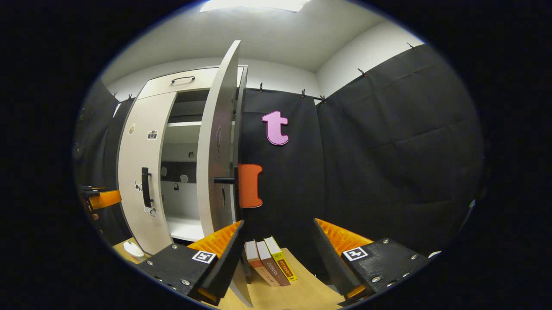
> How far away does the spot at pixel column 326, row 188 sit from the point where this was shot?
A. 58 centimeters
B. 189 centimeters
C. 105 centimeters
C
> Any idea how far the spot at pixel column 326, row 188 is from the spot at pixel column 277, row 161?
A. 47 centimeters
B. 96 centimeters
A
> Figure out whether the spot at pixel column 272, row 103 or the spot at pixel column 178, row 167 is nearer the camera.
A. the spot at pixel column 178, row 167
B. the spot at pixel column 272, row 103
A
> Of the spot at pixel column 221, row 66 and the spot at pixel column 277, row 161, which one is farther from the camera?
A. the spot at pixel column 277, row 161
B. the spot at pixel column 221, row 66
A
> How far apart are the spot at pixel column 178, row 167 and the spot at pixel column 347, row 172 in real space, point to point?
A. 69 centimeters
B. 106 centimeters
B
